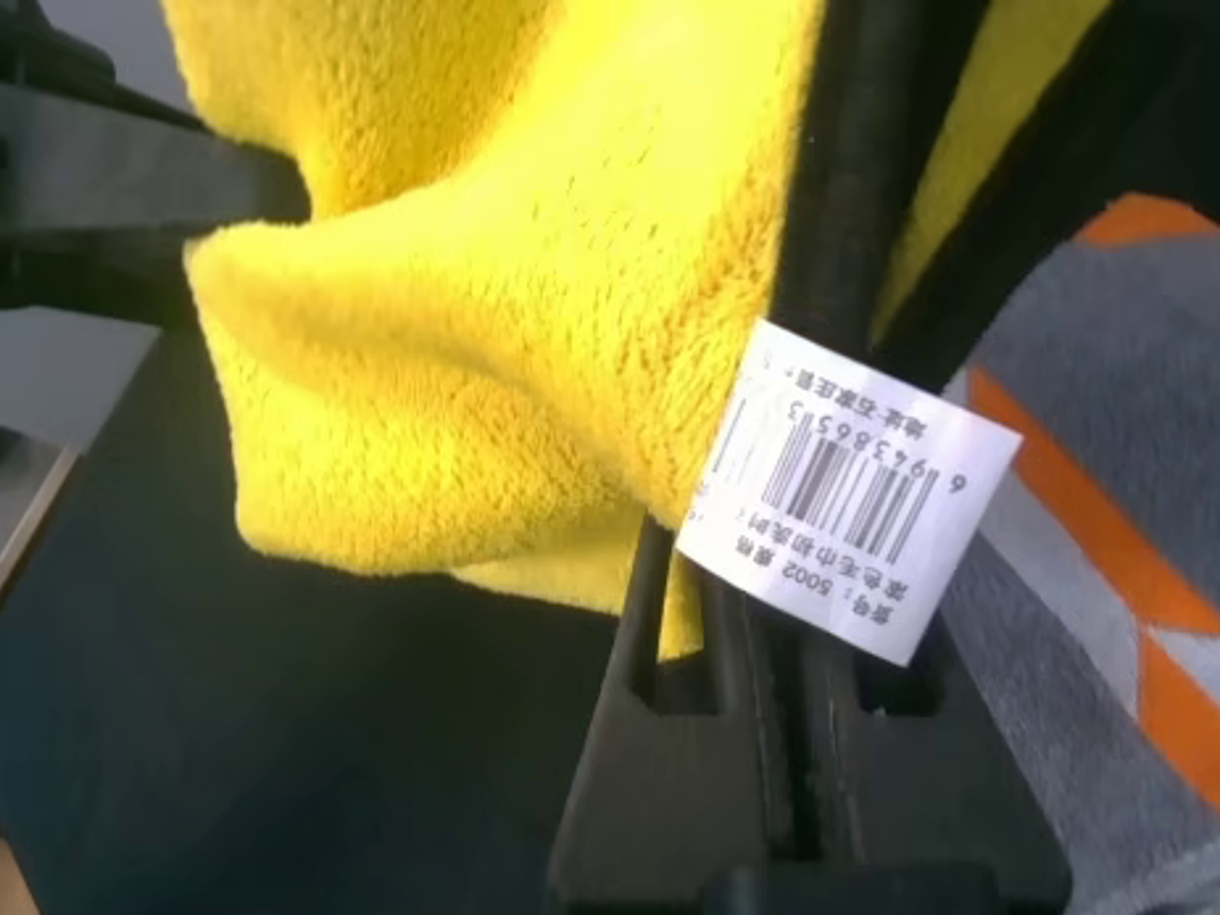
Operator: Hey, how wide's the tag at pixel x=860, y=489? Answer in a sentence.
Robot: I'd say 1.0 inches.
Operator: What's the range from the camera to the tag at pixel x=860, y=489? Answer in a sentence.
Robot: The depth is 3.0 inches.
